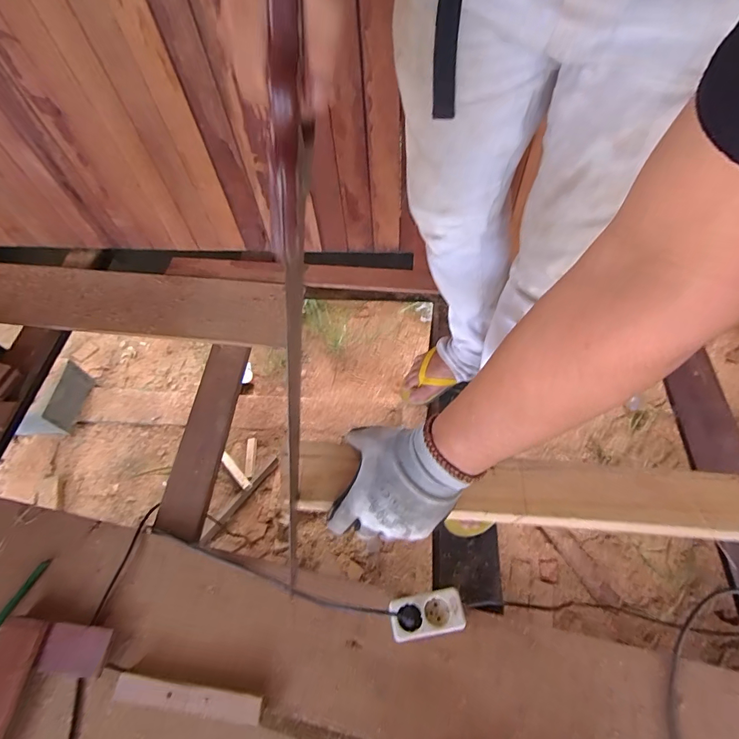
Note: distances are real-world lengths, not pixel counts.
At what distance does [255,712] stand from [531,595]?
1.091 m

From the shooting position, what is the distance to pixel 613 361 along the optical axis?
22.8cm

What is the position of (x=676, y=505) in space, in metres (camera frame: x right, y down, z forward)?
(0.325, 0.144, 0.440)

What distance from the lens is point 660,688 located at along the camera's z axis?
577 millimetres

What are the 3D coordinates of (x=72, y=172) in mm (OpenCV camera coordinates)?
(-665, -442, 930)

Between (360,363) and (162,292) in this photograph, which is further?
(360,363)

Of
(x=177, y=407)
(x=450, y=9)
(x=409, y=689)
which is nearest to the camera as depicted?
(x=450, y=9)

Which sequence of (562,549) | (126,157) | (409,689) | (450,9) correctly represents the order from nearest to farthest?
(450,9)
(409,689)
(126,157)
(562,549)

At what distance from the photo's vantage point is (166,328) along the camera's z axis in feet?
3.246

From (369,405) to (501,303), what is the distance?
4.153ft

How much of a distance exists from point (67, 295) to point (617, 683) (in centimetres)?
136.0

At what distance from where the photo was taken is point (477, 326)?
2.432 ft

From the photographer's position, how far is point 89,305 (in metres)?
1.023

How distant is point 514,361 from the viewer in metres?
0.285

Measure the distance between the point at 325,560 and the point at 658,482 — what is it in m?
1.274

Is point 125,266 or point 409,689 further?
point 125,266

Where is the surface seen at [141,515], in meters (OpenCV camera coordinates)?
(-0.914, 0.585, 1.667)

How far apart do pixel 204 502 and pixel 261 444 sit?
0.955 m

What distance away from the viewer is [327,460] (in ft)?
1.390

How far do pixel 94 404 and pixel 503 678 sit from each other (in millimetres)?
1936

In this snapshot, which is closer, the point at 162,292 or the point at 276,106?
the point at 276,106

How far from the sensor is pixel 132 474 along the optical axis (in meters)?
1.742

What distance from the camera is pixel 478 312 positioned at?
696mm
